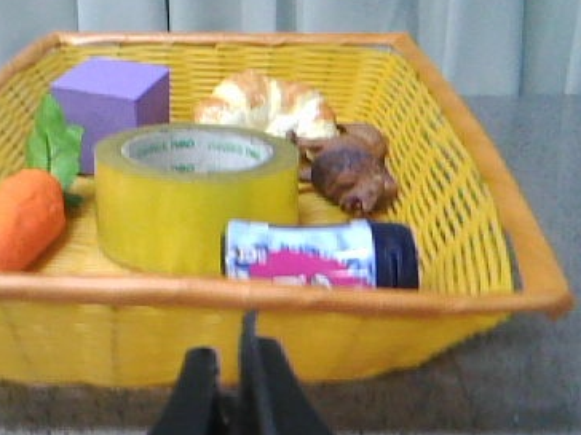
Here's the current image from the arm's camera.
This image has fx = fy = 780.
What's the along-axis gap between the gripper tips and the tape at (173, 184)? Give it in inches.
About 9.9 in.
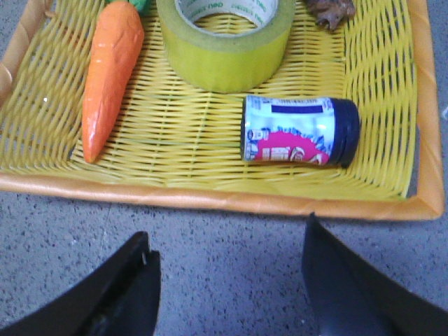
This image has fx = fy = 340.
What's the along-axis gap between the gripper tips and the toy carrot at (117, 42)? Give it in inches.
About 7.8 in.
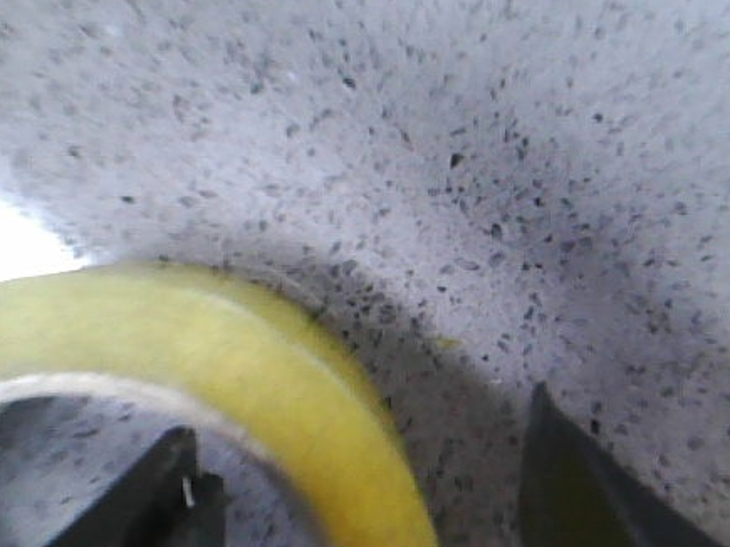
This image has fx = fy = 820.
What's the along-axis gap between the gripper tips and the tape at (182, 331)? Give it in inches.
About 0.3 in.
